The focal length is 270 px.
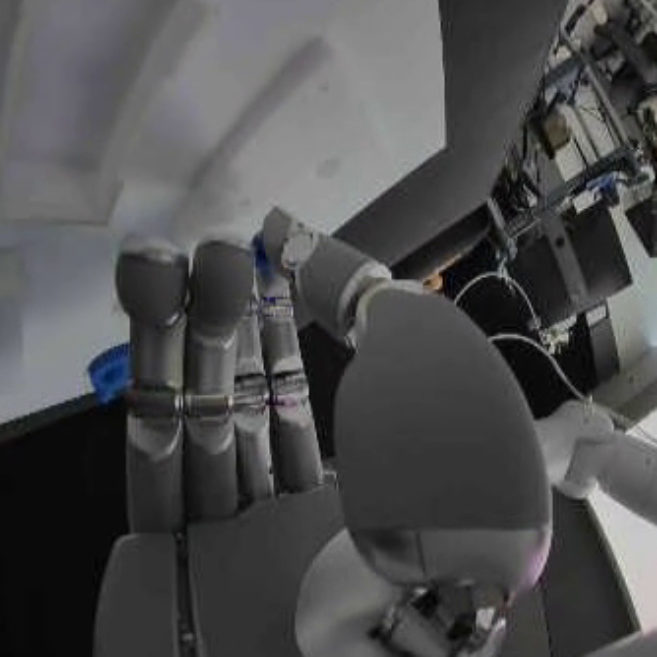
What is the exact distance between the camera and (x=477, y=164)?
27.6cm

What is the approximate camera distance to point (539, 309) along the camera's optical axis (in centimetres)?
93.7

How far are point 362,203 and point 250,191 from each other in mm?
126

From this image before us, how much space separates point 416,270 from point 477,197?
927mm

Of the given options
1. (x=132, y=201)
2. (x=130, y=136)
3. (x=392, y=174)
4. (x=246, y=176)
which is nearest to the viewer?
(x=130, y=136)

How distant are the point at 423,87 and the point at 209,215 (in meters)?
0.135

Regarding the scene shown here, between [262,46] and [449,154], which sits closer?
[262,46]

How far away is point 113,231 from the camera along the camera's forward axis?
0.311ft

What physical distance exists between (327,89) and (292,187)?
0.057 m

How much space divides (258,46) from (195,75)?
0.074ft

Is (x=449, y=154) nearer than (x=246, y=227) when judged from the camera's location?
No

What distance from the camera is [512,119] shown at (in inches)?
7.87

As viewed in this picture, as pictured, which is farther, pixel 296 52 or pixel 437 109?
pixel 437 109

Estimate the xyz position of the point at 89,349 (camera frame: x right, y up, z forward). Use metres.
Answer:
(-0.190, -0.012, 0.157)

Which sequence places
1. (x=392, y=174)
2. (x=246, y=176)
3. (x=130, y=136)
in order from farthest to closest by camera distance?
(x=392, y=174)
(x=246, y=176)
(x=130, y=136)

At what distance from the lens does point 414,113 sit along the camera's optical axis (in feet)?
0.464

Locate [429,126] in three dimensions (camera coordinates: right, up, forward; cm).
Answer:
(7.4, 11.8, 16.4)

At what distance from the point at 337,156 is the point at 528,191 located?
1791mm

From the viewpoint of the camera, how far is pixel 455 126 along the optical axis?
0.592ft

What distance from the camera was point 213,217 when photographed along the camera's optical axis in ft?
0.431

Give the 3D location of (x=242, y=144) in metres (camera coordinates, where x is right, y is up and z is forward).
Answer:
(-0.037, 0.064, 0.101)

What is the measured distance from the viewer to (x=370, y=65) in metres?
0.096

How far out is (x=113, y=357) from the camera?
0.180 meters
